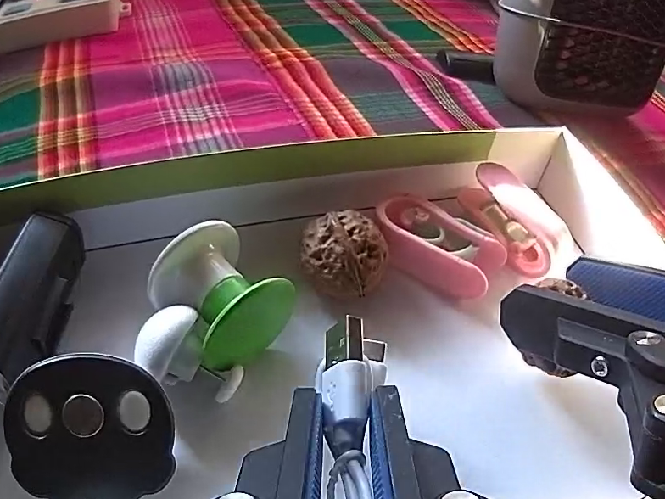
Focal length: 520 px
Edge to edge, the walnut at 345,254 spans 2.8 cm.
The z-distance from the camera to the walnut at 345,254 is 16.2 cm.
